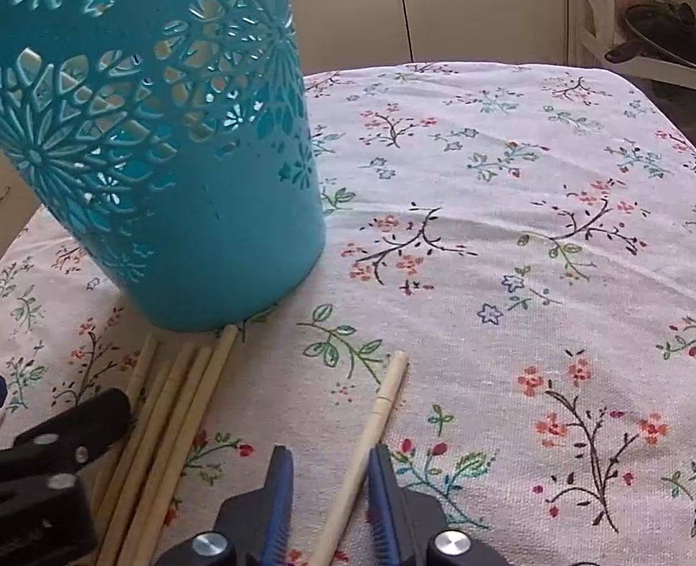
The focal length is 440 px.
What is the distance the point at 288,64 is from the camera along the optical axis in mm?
143

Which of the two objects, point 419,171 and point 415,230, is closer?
point 415,230

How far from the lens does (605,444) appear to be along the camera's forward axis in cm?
11.6

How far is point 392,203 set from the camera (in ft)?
0.720

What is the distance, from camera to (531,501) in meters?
0.109

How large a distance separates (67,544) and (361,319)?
0.420ft

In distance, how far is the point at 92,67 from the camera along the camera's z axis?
9.2 cm

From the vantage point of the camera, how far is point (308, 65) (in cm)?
102.0

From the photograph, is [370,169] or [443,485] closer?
[443,485]

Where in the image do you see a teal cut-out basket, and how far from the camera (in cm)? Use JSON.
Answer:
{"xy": [146, 144], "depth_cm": 11.6}

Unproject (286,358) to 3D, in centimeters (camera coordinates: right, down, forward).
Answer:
(-2.3, 2.8, 16.4)

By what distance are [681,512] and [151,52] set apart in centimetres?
20.1

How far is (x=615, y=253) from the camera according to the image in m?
0.172

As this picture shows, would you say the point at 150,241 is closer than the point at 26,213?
Yes

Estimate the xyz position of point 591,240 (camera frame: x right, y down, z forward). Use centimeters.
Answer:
(11.1, -2.3, 18.0)

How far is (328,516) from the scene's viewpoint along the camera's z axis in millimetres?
118

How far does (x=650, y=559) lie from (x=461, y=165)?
0.678ft

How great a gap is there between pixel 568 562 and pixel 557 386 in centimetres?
6.0

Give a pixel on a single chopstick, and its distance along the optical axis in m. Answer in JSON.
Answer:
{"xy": [354, 469], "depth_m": 0.127}
